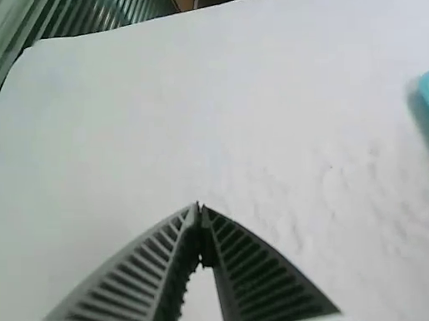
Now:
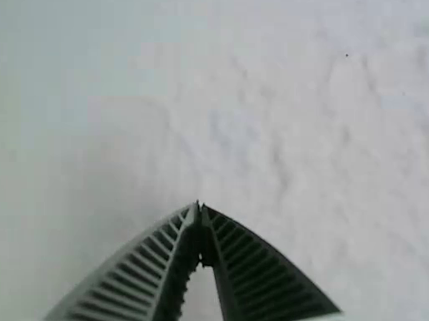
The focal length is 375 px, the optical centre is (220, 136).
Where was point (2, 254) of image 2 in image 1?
hidden
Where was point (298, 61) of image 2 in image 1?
[294, 161]
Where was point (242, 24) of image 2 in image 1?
[259, 137]
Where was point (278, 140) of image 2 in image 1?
[285, 210]
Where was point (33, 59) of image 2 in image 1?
[125, 160]
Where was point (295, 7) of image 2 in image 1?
[290, 127]
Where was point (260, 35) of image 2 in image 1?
[270, 145]
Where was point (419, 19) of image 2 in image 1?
[362, 136]
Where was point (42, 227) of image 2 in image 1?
hidden
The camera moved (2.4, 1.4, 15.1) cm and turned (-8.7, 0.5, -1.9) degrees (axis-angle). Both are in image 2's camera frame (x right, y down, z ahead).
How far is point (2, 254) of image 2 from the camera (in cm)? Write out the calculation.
Same point in image 1: hidden, so can't triangulate
Estimated depth ~ 19.8 cm
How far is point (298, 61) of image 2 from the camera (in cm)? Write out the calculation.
Same point in image 1: (294, 161)
Lens distortion: small
Corrected for the turn = (294, 161) rotated by (8.7, -0.5, 1.9) degrees = (291, 106)
Parallax in y = 106 - 61 = 45 px
Pixels from centre = 106 - 136 = -30 px
Depth = (focal length * move down - pixels from centre * move ahead) / parallax = (375 * 1.4 - (-30) * 15.1) / 45 = (525 - (-453)) / 45 = 978 / 45 = 21.7 cm
